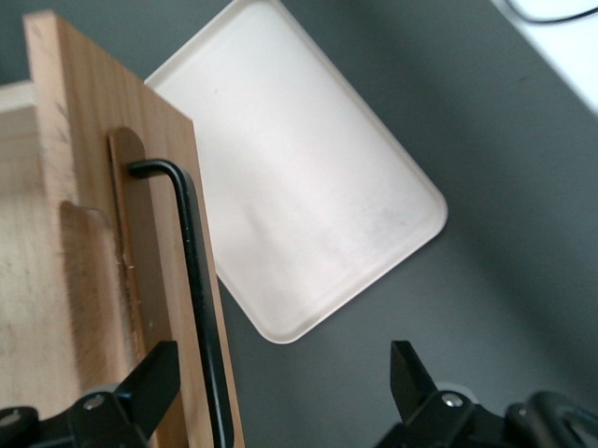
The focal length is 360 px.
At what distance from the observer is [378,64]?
0.444 meters

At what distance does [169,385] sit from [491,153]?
421 millimetres

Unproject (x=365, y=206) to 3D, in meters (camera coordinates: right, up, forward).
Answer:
(0.077, 0.022, 0.443)

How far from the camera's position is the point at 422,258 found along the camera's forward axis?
16.97 inches

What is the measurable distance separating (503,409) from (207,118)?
1.668 ft

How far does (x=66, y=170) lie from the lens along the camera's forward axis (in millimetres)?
138

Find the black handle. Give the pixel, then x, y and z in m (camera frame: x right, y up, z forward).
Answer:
(201,299), at (-0.047, -0.035, 0.168)

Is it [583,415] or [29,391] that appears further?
[29,391]

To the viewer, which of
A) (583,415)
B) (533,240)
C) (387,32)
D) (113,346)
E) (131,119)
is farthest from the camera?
(387,32)

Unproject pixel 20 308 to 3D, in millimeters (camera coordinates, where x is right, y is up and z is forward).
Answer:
(-181, -54, 228)

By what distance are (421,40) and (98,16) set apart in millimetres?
445

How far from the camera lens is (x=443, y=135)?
43.0 centimetres

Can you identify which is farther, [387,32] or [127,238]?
[387,32]

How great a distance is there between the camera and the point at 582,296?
40.1cm

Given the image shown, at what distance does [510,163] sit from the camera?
0.417m

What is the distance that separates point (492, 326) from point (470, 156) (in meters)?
0.201

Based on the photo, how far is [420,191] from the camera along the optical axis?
17.07 inches

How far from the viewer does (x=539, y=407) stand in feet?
0.292
